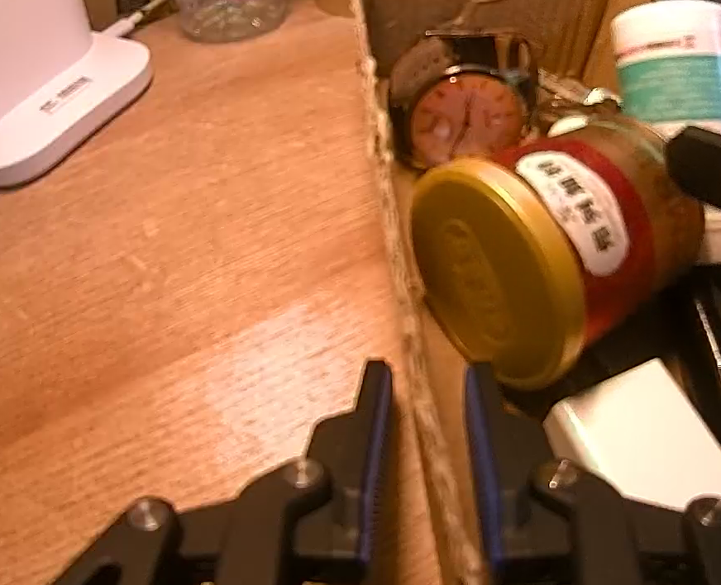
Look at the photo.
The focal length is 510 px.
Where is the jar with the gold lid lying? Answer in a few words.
In the cardboard box
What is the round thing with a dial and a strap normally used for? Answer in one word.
Timekeeping
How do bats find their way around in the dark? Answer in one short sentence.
Many bats make high-pitched calls and listen for the echoes.
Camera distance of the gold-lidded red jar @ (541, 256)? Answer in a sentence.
The gold-lidded red jar @ (541, 256) sits 9.3 centimeters from the camera.
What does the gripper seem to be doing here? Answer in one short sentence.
It seems to be lining up its open jaws around the edge of a cardboard box, perhaps to grasp it.
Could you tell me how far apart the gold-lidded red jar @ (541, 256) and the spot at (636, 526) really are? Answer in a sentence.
The distance separating the gold-lidded red jar @ (541, 256) and the spot at (636, 526) is roughly 5.3 centimeters.
